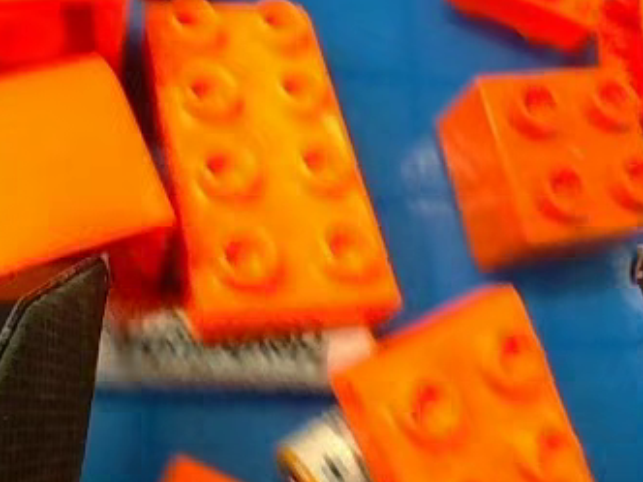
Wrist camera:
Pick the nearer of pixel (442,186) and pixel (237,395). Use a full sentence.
Between pixel (442,186) and pixel (237,395), the one that comes first in depth is pixel (237,395).
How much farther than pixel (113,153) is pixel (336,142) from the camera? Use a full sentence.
The depth of pixel (336,142) minus the depth of pixel (113,153) comes out to 2.3 cm.
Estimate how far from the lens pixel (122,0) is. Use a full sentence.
From where the picture was taken, pixel (122,0) is about 10.6 cm away.
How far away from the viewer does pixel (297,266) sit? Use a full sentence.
Looking through the camera, pixel (297,266) is about 11.4 cm away.
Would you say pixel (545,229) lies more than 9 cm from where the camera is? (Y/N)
Y
